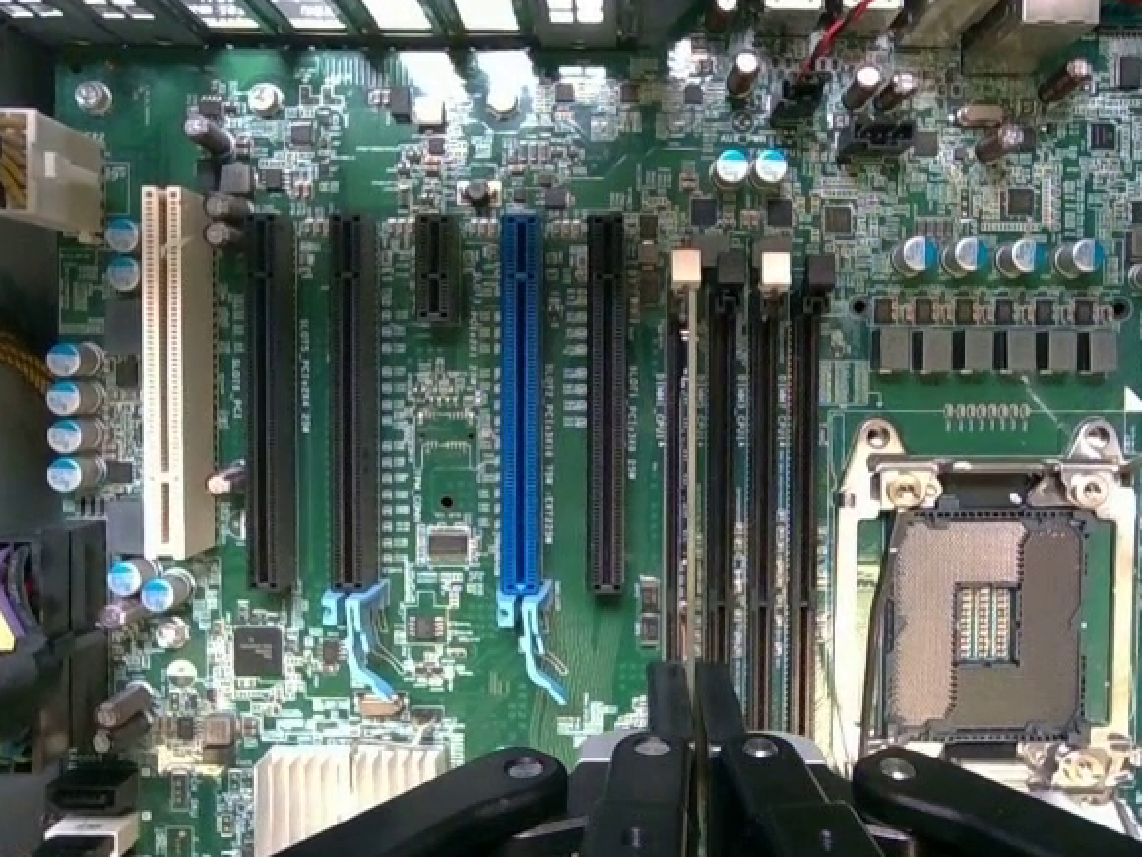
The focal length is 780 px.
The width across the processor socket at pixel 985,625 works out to 5 centimetres.
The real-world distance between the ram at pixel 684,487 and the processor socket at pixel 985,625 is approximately 8 centimetres.
